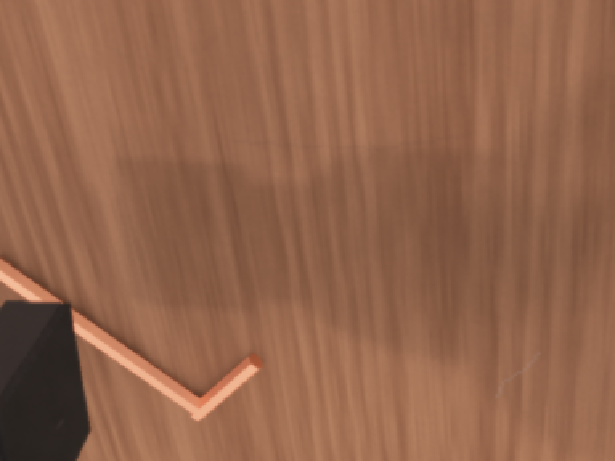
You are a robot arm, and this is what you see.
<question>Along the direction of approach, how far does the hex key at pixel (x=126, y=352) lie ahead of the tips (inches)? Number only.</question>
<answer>1.6</answer>
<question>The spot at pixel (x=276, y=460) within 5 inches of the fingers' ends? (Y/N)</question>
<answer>Y.</answer>
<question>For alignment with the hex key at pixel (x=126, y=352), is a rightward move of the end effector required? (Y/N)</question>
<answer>N.</answer>
